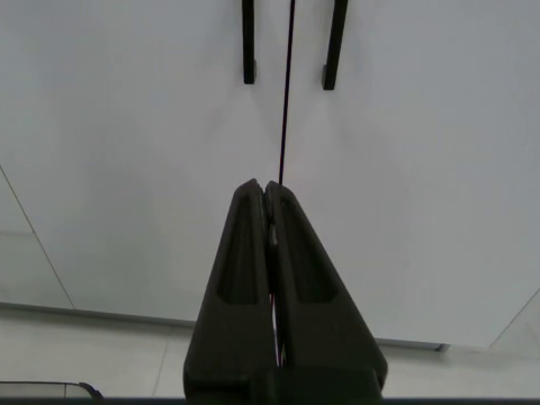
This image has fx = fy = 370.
Prompt: What's the range from the camera to point (30, 266)?
(A) 60.1 cm (B) 128.7 cm
Response: A

Prompt: Could you check which is nearer to the camera, point (127, 100) or point (128, 341)?
(A) point (127, 100) (B) point (128, 341)
Response: A

Prompt: distance camera point (325, 203)
(A) 72.8 cm (B) 30.7 cm (C) 47.2 cm
Response: C

Prompt: For this image, is the camera closer to point (496, 338) or not, when compared with point (168, 74)?
(A) Yes (B) No
Response: B

